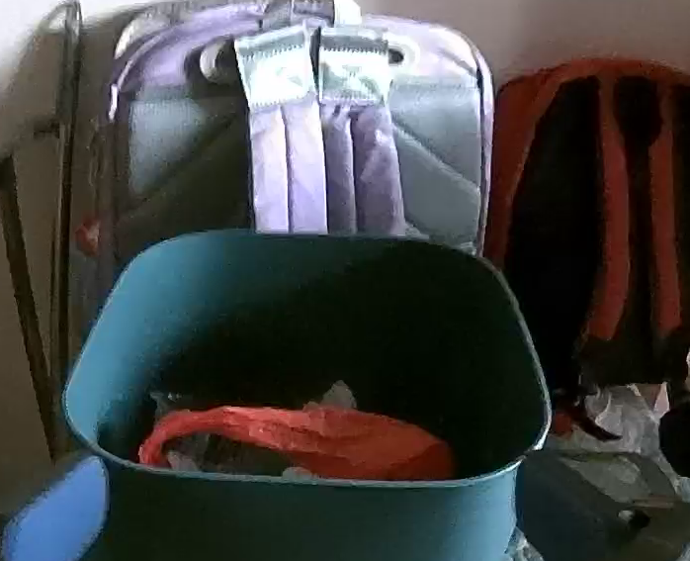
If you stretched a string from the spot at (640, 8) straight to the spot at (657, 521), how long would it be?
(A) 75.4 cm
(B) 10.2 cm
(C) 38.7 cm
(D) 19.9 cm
A

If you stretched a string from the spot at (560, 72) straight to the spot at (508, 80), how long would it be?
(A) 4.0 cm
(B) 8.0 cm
B

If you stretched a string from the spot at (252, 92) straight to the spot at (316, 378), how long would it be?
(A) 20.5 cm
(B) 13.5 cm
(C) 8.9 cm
A

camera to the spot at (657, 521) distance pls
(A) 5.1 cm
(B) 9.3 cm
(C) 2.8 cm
B

